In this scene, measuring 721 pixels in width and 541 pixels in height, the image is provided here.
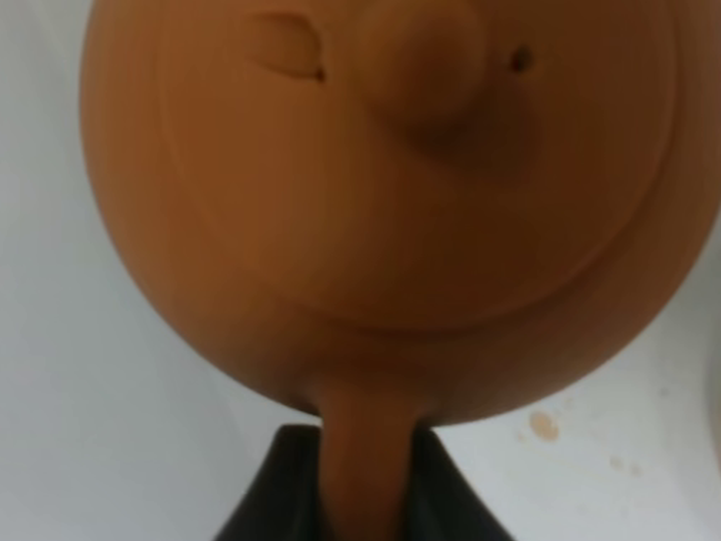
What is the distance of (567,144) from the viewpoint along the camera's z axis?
9.1 centimetres

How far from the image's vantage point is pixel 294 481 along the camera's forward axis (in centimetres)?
10.2

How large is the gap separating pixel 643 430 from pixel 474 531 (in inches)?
4.82

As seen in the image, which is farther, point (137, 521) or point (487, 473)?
point (137, 521)

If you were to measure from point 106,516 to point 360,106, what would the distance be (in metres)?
0.27

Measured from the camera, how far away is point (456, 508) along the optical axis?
9.7 cm

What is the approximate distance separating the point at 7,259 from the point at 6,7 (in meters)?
0.08

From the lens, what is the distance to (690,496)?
201 millimetres

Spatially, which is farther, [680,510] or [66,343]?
[66,343]

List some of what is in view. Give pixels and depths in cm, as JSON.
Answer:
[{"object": "teapot", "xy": [406, 142], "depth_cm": 8.7}]

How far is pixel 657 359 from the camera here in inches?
7.51

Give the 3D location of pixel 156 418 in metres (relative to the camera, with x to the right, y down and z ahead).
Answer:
(-0.074, 0.054, 0.317)

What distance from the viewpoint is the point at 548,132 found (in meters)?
0.09

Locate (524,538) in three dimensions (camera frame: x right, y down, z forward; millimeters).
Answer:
(46, 76, 250)

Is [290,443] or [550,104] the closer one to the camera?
[550,104]

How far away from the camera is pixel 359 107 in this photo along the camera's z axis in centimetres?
8.6

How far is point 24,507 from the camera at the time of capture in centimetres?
30.1
